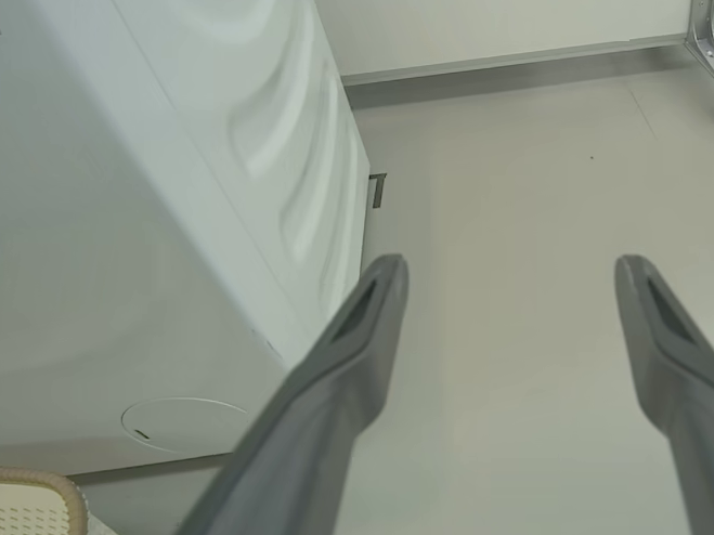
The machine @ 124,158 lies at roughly 32cm from the camera.
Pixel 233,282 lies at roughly 39cm from the camera.
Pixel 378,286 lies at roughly 10cm from the camera.
